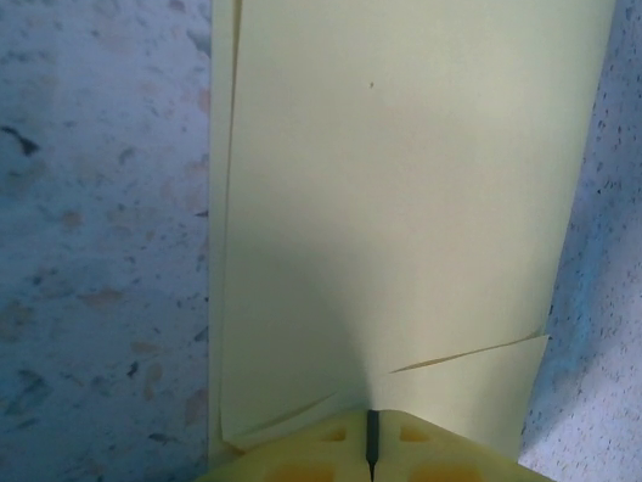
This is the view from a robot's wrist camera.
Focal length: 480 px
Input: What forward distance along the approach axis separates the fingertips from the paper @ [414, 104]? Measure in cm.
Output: The paper @ [414, 104] is 2.0 cm ahead.
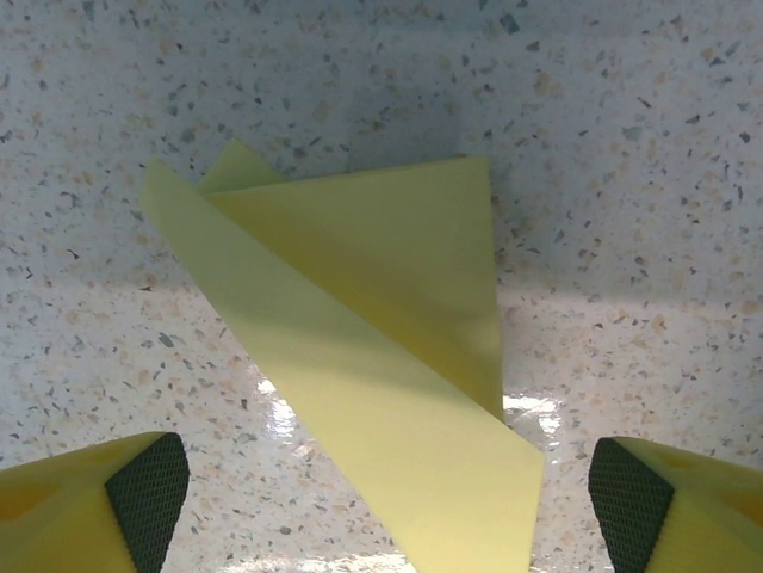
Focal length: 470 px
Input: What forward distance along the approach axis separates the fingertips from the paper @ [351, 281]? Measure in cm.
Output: The paper @ [351, 281] is 4.5 cm ahead.
